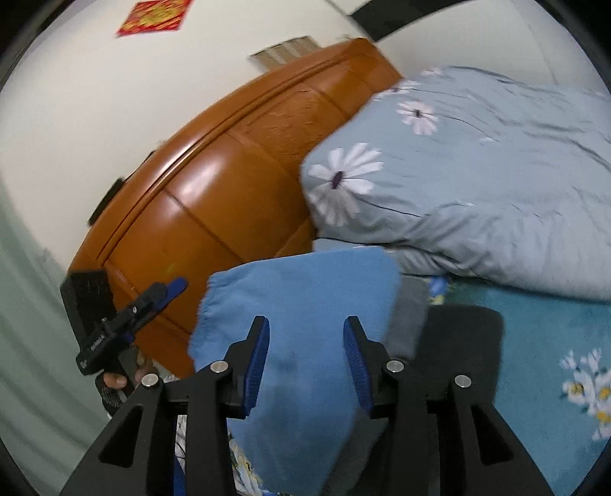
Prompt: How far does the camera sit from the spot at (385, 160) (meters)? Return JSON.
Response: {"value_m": 0.507}

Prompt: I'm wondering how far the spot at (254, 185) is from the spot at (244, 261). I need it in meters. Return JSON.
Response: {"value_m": 0.229}

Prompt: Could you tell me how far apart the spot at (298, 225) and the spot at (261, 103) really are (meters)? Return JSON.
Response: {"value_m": 0.454}

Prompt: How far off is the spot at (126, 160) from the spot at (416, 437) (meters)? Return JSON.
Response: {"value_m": 0.973}

